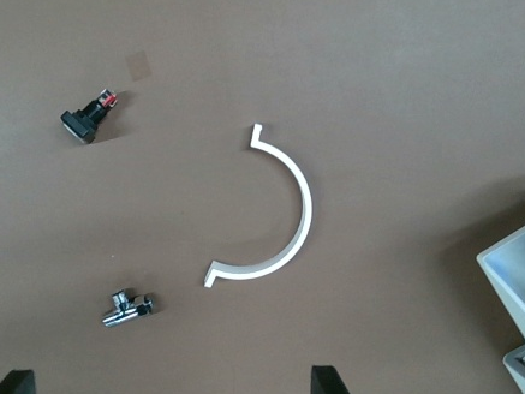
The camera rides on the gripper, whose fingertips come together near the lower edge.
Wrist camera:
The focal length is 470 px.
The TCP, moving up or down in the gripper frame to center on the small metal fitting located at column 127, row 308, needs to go 98 millimeters down.
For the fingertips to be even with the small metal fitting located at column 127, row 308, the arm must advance 383 millimeters.
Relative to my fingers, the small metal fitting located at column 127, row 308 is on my left.
